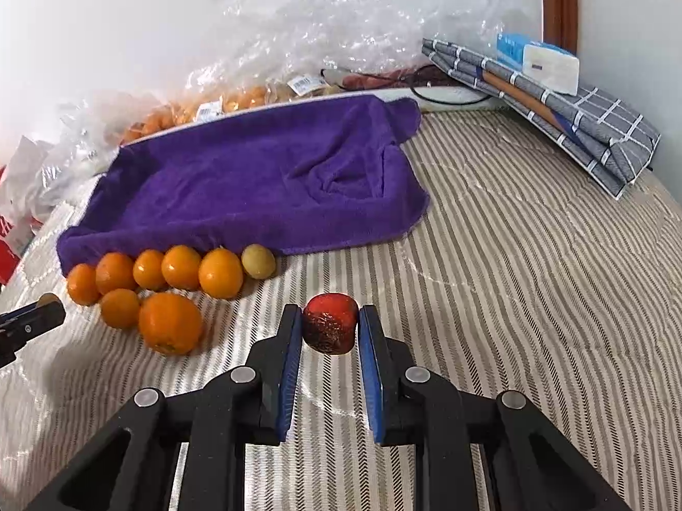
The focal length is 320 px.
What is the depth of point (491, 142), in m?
0.309
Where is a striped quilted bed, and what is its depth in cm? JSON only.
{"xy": [556, 270], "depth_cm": 18.4}
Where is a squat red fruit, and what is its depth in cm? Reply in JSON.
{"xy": [330, 329], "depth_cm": 10.6}
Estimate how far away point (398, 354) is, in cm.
8.6
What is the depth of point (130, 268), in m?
0.231
